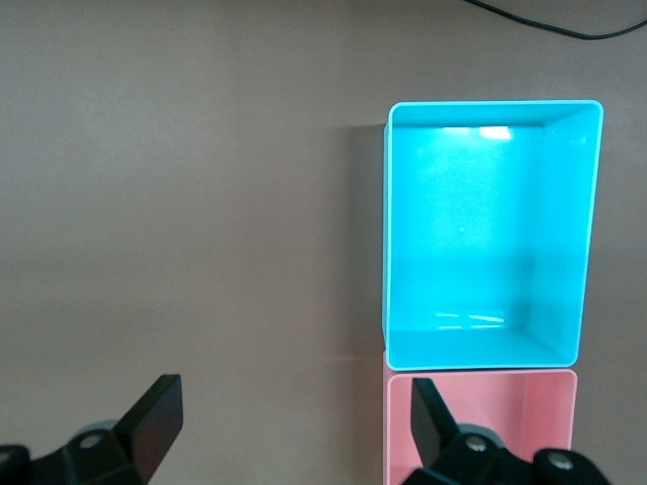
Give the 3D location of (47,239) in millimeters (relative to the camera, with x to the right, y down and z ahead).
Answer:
(-401, -6, 556)

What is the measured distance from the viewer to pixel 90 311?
0.575 meters

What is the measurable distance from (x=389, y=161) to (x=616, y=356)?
47.4 centimetres

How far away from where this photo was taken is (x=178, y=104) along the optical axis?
0.526 metres

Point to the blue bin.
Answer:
[396,232]

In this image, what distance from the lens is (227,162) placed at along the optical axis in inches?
21.24

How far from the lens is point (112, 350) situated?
58.5 cm

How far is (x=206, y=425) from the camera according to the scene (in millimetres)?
605

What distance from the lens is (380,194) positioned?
54.7cm

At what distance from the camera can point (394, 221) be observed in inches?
21.86

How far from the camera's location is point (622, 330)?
1.907ft

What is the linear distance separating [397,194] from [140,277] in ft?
1.278

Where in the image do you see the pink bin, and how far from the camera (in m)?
(399, 424), 0.599 m

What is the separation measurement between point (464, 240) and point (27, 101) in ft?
2.075

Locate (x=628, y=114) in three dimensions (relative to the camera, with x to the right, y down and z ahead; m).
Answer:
(0.413, -0.177, 0.529)

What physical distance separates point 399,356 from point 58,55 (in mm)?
604

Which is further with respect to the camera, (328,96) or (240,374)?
(240,374)
